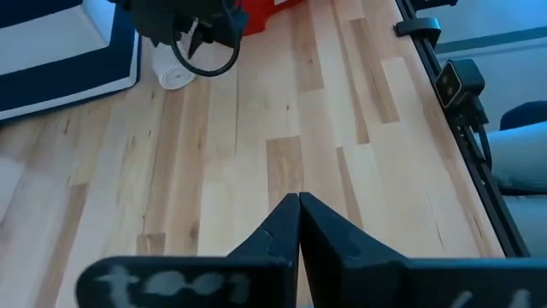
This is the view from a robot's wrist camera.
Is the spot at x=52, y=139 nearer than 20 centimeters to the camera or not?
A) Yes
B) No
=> B
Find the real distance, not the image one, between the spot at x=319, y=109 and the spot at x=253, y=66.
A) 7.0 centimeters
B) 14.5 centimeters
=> B
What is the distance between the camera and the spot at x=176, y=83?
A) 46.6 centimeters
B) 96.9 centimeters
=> A
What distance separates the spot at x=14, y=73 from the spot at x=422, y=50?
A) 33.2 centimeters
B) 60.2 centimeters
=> B
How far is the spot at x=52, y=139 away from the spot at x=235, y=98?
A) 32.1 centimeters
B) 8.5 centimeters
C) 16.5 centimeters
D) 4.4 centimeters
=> A
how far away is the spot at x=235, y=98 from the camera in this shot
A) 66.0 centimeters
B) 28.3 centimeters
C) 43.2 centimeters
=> C
